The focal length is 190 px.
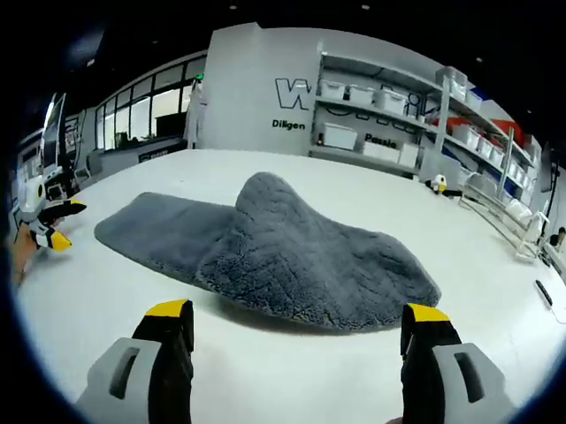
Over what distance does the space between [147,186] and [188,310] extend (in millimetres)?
405

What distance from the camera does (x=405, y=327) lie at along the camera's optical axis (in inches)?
2.99

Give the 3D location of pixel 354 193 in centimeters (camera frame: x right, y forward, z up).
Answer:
(17.5, 51.9, 7.7)

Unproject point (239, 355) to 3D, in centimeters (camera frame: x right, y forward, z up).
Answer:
(-4.2, 11.2, -10.4)

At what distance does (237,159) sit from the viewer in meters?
0.679

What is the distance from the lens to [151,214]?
0.232 metres

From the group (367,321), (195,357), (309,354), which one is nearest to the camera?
(195,357)

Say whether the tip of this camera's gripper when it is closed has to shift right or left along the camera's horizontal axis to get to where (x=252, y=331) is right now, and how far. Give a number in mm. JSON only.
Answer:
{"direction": "left", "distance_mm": 46}

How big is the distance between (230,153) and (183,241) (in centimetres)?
68.3

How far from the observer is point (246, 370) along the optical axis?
102 mm

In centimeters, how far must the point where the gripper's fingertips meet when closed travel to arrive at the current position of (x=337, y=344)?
5.9

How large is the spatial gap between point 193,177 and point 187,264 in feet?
1.093

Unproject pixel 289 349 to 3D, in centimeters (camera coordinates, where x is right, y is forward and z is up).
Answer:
(-0.3, 12.5, -10.4)

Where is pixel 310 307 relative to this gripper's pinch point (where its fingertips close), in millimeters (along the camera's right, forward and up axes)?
(3, 11, -15)

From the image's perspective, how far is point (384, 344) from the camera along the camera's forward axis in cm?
13.3

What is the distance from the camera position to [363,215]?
39.1 cm

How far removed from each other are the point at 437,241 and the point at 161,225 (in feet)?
1.752

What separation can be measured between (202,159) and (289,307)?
2.138 feet

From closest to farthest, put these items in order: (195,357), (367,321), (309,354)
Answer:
(195,357) < (309,354) < (367,321)

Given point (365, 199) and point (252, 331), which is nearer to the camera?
point (252, 331)

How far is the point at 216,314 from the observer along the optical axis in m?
0.140

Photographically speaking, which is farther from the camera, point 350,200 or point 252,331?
point 350,200

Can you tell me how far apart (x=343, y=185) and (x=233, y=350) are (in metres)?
0.553

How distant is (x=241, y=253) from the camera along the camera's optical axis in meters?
0.146

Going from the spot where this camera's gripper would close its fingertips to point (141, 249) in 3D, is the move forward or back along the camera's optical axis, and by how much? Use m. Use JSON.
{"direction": "forward", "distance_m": 0.042}

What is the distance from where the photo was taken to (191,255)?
0.611 ft

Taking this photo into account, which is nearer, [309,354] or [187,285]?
[309,354]
